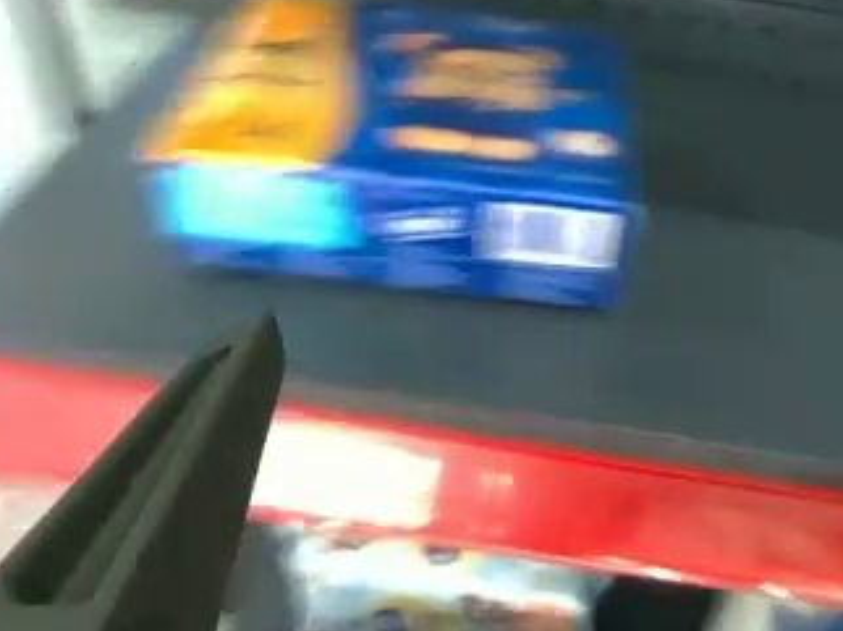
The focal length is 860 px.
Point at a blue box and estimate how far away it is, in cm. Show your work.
Pixel: (388, 147)
Edge pixels: (165, 117), (633, 174)
Apparent size = sqrt((633 - 165)^2 + (174 - 117)^2) = 471 px
Real size ≈ 16.2 cm
Distance = focal length * real size / apparent size = 860 * 16.2 / 471 = 29.6 cm
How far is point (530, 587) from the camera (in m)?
0.59
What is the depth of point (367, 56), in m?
0.34
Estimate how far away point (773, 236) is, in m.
0.38
